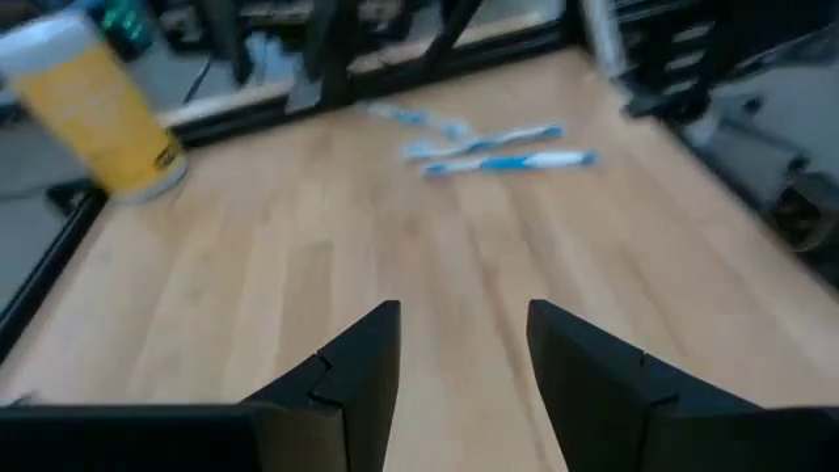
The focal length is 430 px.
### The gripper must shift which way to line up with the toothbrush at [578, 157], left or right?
right

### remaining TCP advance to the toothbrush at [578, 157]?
about 35.0 cm

